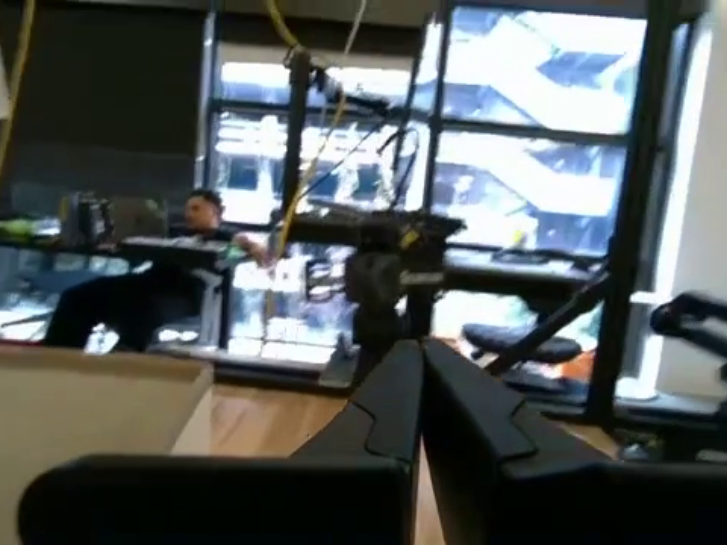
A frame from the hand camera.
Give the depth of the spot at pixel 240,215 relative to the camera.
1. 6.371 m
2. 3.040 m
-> 2. 3.040 m
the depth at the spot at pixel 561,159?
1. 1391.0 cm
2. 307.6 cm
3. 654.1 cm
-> 2. 307.6 cm
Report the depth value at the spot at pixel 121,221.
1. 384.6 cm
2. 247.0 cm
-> 2. 247.0 cm
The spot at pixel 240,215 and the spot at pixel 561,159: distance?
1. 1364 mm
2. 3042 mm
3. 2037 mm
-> 3. 2037 mm
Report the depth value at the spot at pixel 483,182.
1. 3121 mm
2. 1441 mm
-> 1. 3121 mm
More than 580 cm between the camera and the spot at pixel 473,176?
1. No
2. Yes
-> 1. No
